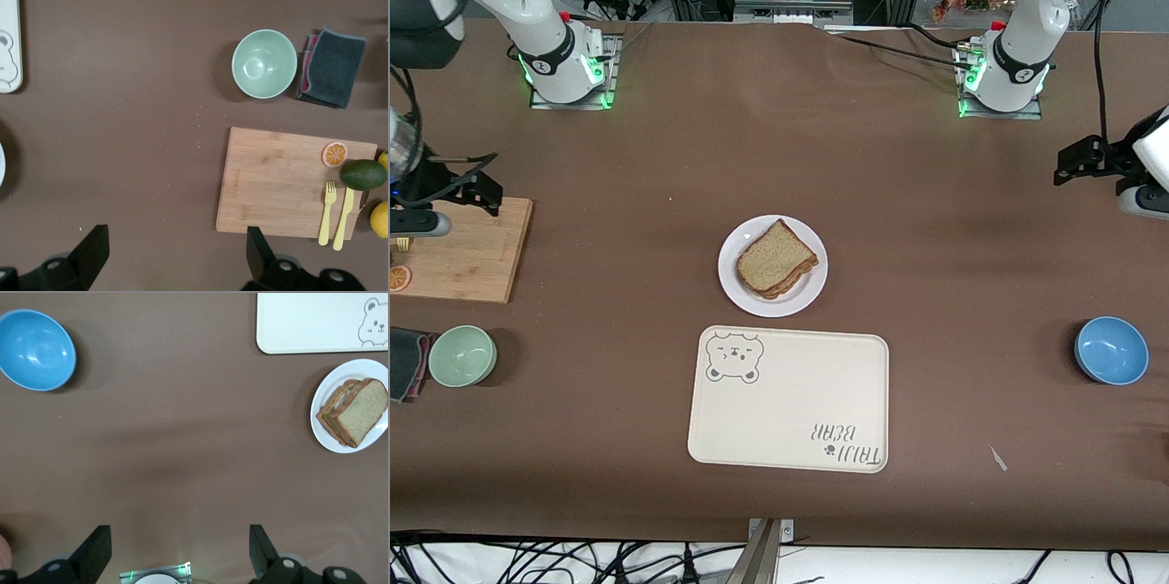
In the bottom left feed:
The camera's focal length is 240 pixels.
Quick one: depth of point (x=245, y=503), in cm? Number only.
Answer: 61.5
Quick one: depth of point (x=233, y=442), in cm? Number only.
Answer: 56.3
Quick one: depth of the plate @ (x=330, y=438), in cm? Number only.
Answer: 57.9
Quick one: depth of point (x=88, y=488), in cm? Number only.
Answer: 54.4
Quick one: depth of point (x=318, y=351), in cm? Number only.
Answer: 52.7
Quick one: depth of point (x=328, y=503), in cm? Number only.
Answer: 65.4
